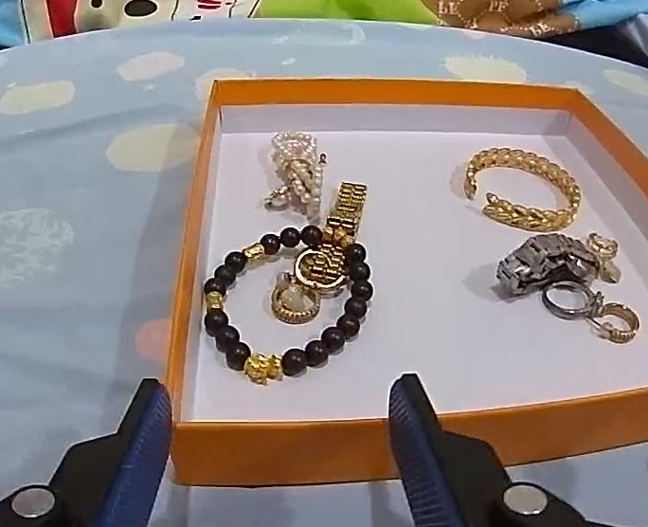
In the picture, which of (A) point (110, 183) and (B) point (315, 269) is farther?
(A) point (110, 183)

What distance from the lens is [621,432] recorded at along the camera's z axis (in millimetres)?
156

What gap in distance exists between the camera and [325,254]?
21.7 cm

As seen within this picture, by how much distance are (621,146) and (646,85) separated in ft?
0.69

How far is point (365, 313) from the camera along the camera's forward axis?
201mm

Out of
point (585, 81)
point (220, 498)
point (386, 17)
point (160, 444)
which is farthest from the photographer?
point (386, 17)

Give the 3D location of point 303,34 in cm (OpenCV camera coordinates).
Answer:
(-1.3, -17.2, 41.4)

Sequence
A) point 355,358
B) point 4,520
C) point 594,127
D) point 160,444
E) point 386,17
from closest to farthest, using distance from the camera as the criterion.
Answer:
point 4,520 → point 160,444 → point 355,358 → point 594,127 → point 386,17

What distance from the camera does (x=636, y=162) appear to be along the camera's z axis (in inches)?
9.88

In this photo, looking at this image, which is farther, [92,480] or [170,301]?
[170,301]

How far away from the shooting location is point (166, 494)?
0.15 metres

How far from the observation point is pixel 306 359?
0.607ft

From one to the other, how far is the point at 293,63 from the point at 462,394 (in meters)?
0.27

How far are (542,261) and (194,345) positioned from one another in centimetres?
12.8

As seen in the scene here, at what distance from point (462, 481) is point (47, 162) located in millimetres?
260

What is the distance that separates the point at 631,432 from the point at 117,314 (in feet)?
0.58

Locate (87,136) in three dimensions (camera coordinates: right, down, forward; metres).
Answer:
(-0.127, -0.069, 0.291)

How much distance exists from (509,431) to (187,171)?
0.19 metres

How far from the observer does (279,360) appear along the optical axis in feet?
0.59

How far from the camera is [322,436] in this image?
5.44 inches

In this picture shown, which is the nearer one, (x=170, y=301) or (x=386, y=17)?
(x=170, y=301)

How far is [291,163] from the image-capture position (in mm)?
262

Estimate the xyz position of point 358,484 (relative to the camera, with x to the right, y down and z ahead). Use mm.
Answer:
(10, 61, 153)
